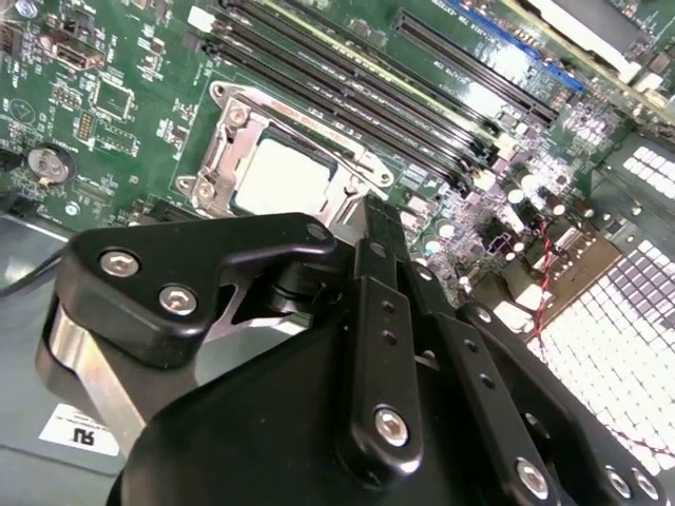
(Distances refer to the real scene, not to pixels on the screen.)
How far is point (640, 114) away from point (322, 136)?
0.135m

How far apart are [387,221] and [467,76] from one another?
94mm

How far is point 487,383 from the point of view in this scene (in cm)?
8.5

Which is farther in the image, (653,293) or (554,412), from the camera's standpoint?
(653,293)

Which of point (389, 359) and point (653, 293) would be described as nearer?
point (389, 359)

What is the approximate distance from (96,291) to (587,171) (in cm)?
23.6

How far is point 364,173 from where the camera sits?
0.219 m

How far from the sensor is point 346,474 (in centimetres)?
6.1

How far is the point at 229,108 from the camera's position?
20.0 centimetres

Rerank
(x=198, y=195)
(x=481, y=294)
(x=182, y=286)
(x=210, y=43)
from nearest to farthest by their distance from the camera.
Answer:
(x=182, y=286) < (x=210, y=43) < (x=198, y=195) < (x=481, y=294)

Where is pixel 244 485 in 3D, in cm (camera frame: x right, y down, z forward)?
(-1.2, 3.0, 5.4)

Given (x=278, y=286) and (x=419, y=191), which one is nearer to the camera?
(x=278, y=286)

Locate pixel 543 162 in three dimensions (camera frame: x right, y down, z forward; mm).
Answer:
(109, -46, 218)

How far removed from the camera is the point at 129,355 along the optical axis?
7.1cm

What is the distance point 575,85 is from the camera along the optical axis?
0.187m

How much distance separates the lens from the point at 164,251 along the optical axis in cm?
8.2

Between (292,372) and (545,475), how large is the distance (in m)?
0.045

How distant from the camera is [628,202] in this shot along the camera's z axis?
0.694 ft

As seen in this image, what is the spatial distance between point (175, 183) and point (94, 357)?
0.173m

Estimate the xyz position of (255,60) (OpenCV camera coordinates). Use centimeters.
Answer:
(-3.7, -8.6, 18.8)

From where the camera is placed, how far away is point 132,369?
0.069 m

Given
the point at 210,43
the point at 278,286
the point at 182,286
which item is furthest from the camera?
the point at 210,43

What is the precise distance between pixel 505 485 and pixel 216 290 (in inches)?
2.32
